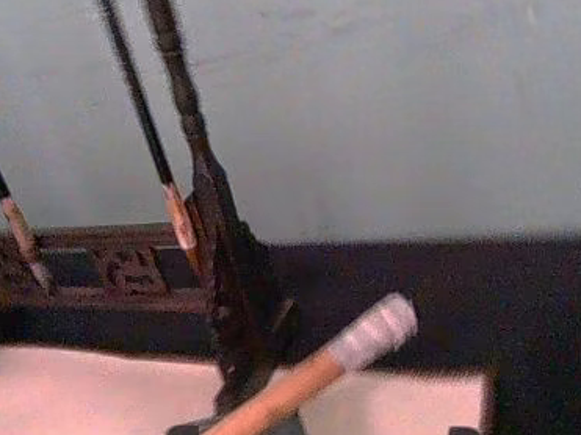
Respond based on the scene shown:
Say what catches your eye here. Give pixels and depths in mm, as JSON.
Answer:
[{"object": "handle", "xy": [270, 406], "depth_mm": 232}]

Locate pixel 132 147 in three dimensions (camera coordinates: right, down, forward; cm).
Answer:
(-13.7, -6.0, 54.1)

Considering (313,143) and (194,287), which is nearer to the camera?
(194,287)

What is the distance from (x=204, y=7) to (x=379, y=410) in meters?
0.306

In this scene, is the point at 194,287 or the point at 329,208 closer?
the point at 194,287

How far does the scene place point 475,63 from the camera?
0.407 metres

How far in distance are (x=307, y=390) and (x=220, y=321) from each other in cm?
11.0

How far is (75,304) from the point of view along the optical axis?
0.406 metres

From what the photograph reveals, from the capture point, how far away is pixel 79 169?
1.890 ft

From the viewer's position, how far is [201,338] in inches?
16.77

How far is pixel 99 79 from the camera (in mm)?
517

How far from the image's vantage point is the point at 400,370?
1.161 feet

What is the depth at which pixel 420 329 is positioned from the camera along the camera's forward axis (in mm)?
383

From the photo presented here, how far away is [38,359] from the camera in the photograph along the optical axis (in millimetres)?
455

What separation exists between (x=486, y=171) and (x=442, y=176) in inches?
1.23

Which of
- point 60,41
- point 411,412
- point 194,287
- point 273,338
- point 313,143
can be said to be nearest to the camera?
point 411,412

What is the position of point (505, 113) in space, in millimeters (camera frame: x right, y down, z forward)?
(144, -70, 416)

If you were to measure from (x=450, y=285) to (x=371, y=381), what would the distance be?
0.103m
